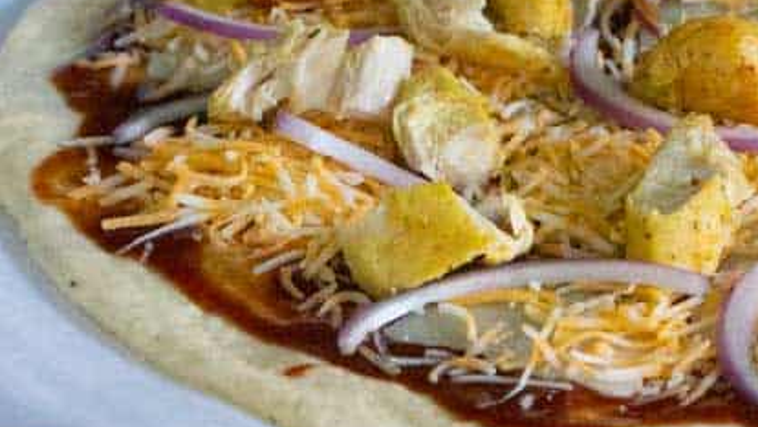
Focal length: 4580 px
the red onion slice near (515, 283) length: 3 in.
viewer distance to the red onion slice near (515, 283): 37 in.
